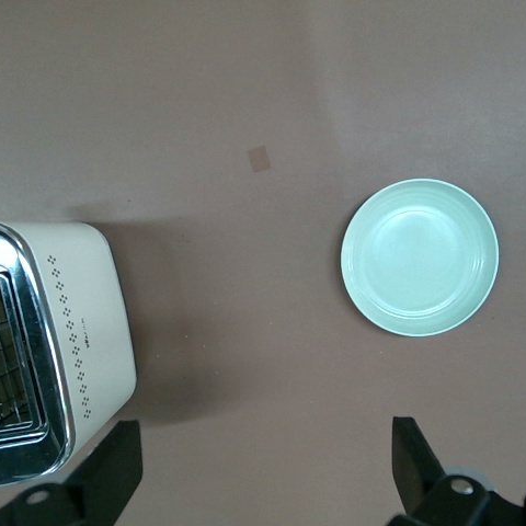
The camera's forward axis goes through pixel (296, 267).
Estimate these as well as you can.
Prompt: Please report the offset of the toaster from the fingertips as a signed x, y, z triple in metres along the camera axes x right, y down, z forward.
Response: [-0.225, -0.031, 0.214]

